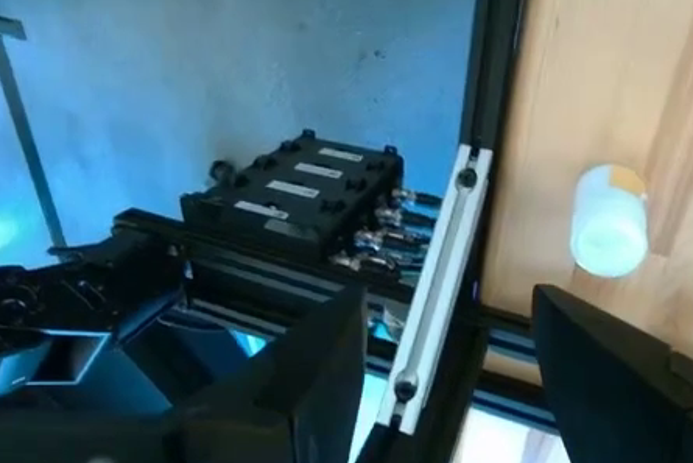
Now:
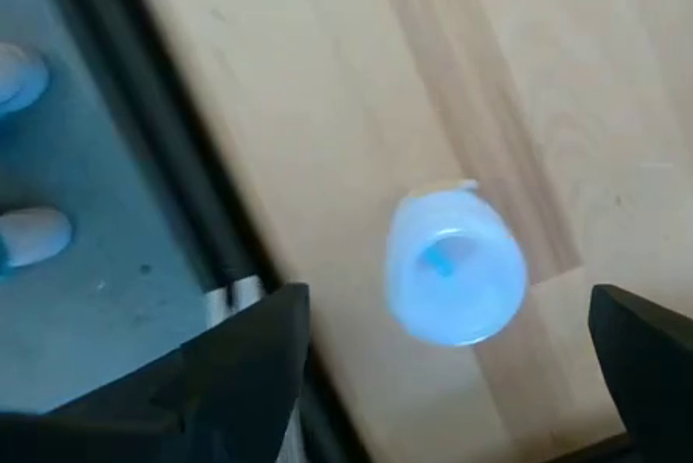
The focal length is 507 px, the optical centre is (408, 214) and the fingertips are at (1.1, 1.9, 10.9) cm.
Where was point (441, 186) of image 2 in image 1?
[627, 183]
